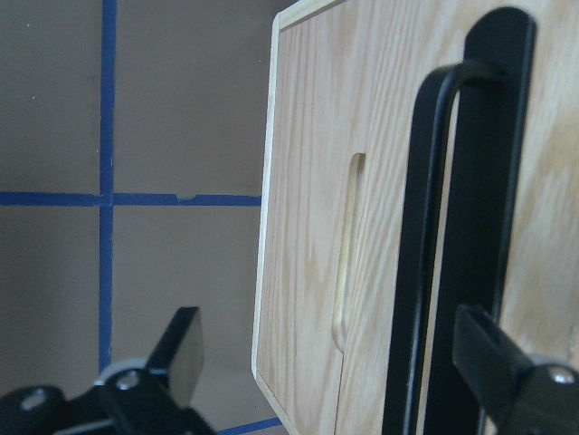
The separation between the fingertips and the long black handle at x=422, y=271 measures 3.9 cm.
